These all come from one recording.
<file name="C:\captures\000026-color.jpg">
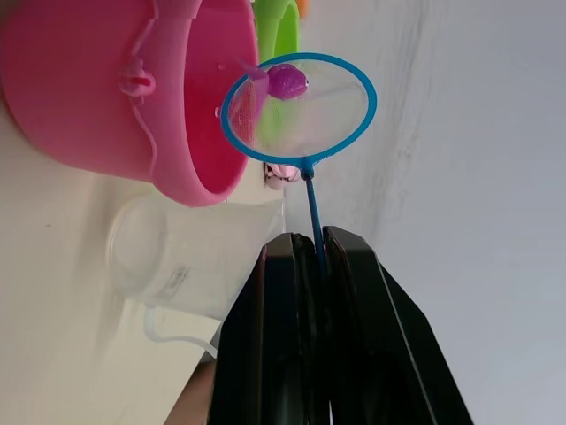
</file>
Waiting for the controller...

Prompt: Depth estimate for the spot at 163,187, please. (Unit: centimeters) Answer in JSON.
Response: {"answer_cm": 15.3}

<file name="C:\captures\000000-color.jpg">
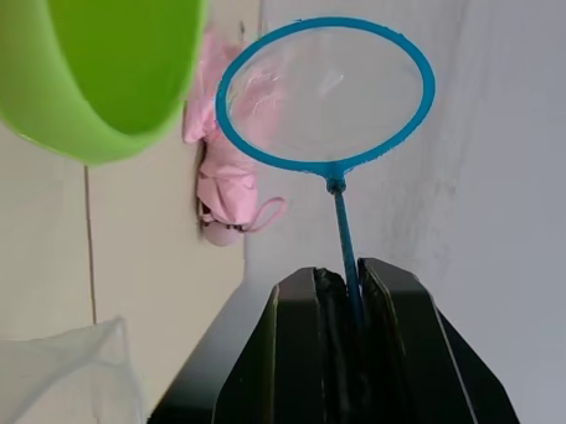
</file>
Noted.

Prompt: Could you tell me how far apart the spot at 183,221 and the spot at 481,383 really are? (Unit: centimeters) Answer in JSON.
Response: {"answer_cm": 46.5}

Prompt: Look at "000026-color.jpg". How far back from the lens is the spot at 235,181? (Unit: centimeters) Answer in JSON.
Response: {"answer_cm": 19.1}

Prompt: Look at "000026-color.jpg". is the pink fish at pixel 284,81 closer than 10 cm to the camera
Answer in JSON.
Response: {"answer": false}

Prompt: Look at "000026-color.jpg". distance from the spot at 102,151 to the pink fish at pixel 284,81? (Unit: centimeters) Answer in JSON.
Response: {"answer_cm": 8.9}

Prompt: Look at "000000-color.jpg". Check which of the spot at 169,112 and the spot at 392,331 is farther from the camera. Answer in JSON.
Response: {"answer": "spot at 169,112"}

